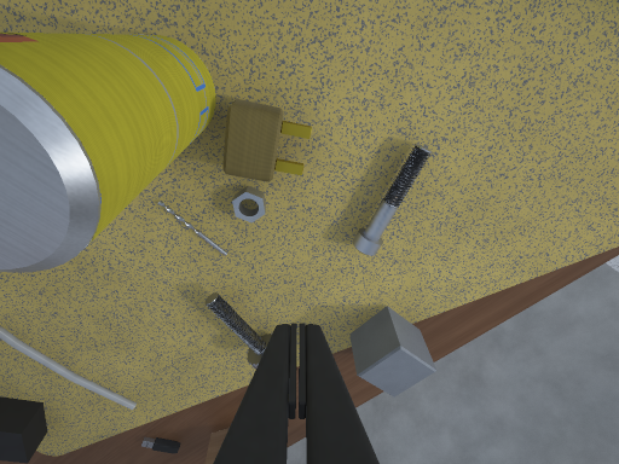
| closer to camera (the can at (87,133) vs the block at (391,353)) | The can. |
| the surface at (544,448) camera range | 43.3 cm. |
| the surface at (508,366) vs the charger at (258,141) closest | The charger at (258,141). |
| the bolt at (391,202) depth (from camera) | 20.6 cm. |
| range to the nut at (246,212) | 21.7 cm. |
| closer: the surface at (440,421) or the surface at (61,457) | The surface at (61,457). |
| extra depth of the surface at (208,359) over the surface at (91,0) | 13.5 cm. |
